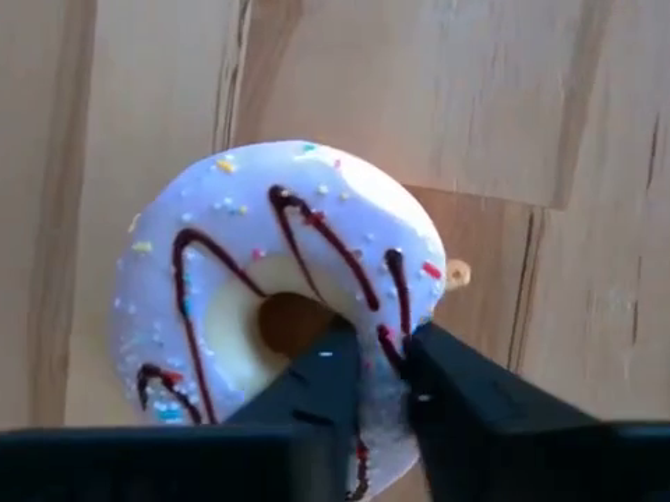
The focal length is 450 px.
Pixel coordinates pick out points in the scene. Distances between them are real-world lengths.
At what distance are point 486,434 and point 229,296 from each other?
0.058m

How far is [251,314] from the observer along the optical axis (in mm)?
98

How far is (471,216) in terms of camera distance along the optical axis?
115mm

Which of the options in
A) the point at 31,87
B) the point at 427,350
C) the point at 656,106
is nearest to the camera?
the point at 427,350

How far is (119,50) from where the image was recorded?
0.409 feet

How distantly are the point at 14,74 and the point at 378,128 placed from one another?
106 mm

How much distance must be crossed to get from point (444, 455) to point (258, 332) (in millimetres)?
46

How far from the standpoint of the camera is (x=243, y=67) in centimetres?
12.0

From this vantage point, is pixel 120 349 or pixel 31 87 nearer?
pixel 120 349

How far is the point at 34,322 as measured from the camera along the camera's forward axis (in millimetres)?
137

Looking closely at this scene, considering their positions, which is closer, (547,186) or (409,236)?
(409,236)

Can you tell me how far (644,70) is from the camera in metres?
0.105

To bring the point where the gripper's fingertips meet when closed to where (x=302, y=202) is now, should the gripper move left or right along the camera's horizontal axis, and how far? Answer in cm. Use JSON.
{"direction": "left", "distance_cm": 1.9}

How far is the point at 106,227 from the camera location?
130mm

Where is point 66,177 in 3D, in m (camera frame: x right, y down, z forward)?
(-0.077, -0.021, 0.131)

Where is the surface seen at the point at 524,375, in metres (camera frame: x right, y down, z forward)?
(0.049, 0.033, 0.116)

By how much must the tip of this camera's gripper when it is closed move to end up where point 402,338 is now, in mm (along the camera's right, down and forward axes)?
(1, -1, -18)

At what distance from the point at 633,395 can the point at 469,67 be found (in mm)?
93

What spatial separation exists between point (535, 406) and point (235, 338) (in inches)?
2.35

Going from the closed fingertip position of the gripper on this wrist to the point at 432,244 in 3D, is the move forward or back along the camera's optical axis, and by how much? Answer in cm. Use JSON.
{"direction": "back", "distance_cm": 2.0}

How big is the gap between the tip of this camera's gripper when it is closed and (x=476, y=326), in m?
0.026

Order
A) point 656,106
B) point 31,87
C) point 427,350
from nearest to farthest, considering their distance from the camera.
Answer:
1. point 427,350
2. point 656,106
3. point 31,87

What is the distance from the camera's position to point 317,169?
8.9 centimetres

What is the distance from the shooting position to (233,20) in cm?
11.9

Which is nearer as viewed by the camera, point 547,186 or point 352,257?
point 352,257

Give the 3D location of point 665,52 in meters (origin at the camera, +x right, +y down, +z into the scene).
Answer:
(0.078, -0.047, 0.104)
